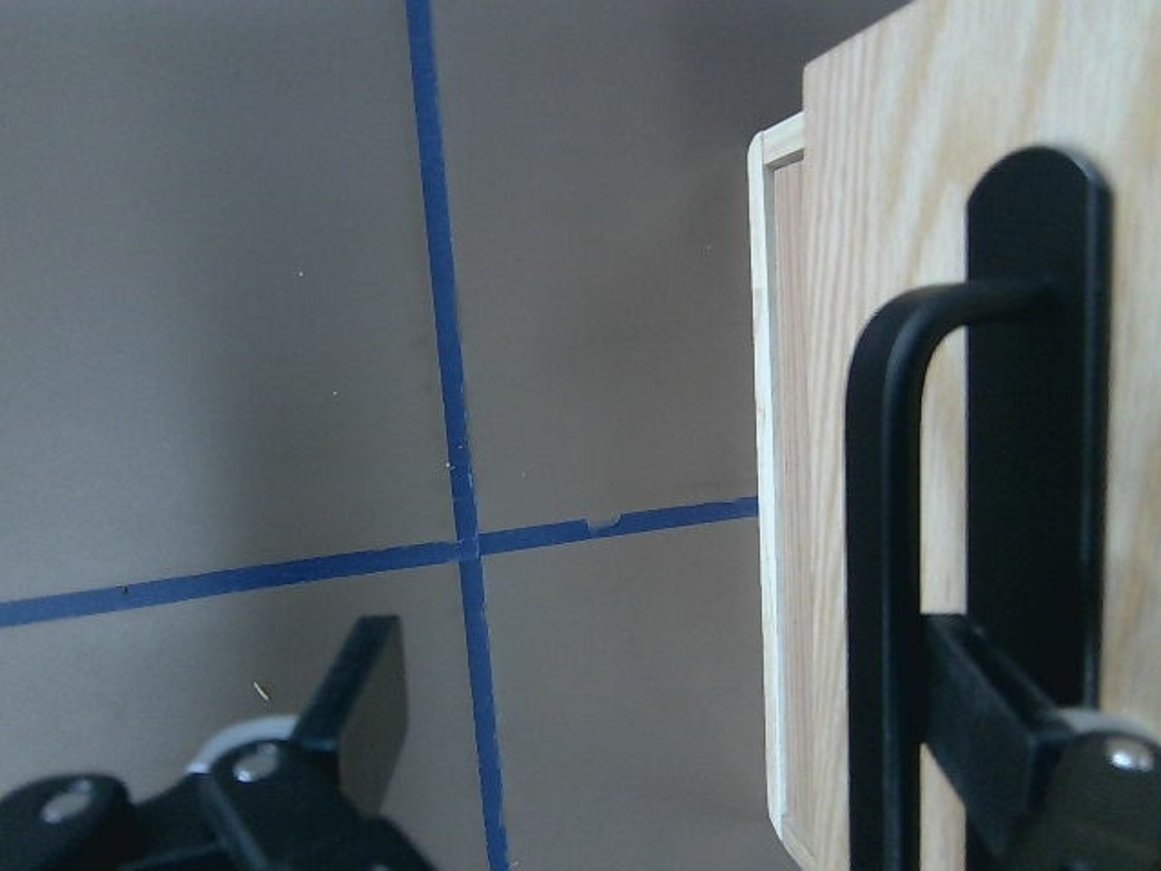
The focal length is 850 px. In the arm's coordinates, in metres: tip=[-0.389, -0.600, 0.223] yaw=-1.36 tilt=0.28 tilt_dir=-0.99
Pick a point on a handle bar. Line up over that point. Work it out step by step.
Handle bar: pixel (889, 545)
Going straight down, the gripper lands at: (505, 475)
Error right in the image ≈ 0.030 m
Error up in the image ≈ 0.022 m (measured in the arm's xy plane; from this camera angle, the point appears below the landing spot)
Image right, in the arm's axes = (cos(yaw), sin(yaw)) = (cos(-1.36), sin(-1.36)) = (0.209, -0.978)
Image up, in the arm's axes = (-sin(yaw), cos(yaw)) = (0.978, 0.209)
Move = error right × image right + error up × image up = 0.030 × (0.209, -0.978) + 0.022 × (0.978, 0.209) = (0.028, -0.025) m
Goal = tip + move = (-0.389, -0.600) + (0.028, -0.025) = (-0.361, -0.625) m
Distance to move = √(0.028² + (-0.025)²) = 0.038 m
Lined up before moving (within 0.02 m)? 0.038 ≥ 0.02, so no
